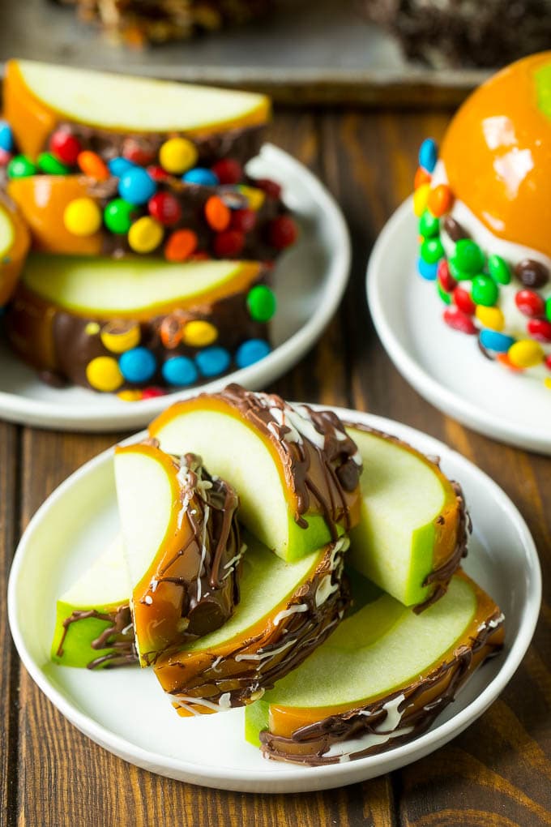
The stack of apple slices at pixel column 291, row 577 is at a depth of 44.4 centimetres.
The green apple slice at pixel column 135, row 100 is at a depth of 59.3 centimetres.
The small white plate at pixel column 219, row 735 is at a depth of 45.9 centimetres.
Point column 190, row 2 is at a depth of 72.7 centimetres.
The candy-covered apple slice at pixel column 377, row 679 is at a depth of 44.5 centimetres.
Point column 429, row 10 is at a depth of 68.3 centimetres.
